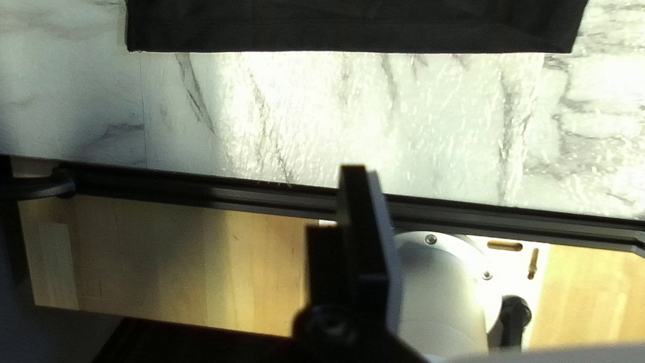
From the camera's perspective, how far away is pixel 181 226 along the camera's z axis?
0.623 meters

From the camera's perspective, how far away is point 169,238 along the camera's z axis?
630mm

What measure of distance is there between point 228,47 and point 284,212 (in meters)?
0.141

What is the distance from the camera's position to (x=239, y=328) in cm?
65.8

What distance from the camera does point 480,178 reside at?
0.556 metres

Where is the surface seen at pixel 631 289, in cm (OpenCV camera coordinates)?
(25.1, 8.9, 58.2)

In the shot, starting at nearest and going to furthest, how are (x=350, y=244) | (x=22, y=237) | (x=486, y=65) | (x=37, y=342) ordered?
(x=350, y=244)
(x=486, y=65)
(x=22, y=237)
(x=37, y=342)

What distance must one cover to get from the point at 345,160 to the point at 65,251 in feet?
0.958

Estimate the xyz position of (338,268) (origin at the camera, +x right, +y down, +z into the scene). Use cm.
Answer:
(0.3, 1.5, 12.1)

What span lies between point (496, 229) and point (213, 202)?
233mm

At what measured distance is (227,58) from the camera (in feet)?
1.788

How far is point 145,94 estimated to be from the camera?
568 millimetres

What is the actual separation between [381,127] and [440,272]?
12.1cm

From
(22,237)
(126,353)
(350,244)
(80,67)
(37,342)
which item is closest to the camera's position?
(350,244)

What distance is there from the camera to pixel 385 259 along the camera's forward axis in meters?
0.111

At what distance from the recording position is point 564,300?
593 mm

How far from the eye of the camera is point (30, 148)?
23.76 inches

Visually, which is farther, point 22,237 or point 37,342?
point 37,342

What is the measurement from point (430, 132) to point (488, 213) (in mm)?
82

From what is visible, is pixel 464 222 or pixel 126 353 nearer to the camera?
pixel 464 222

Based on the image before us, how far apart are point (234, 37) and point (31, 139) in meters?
0.213

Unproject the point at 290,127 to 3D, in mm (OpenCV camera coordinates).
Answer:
(-26, -44, 561)

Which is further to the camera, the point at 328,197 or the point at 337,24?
the point at 328,197
